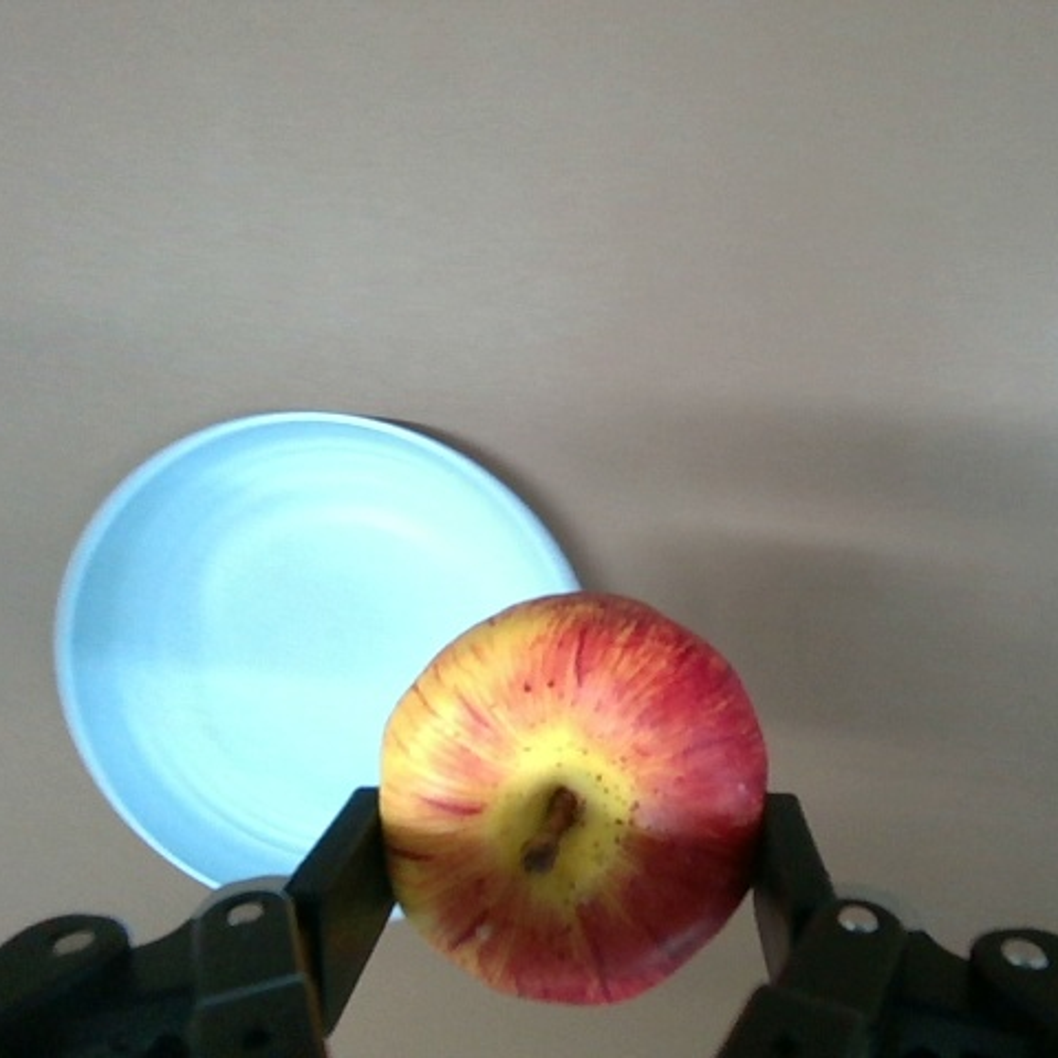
[request] To grasp the small red-and-yellow apple near (x=574, y=761), what opening width is needed (millimeters)? A rough figure will do. Leave out the unit.
[reply] 62
[request] depth check: the small red-and-yellow apple near (x=574, y=761) vs the light blue plate near (x=276, y=574), which is farther
[reply] light blue plate
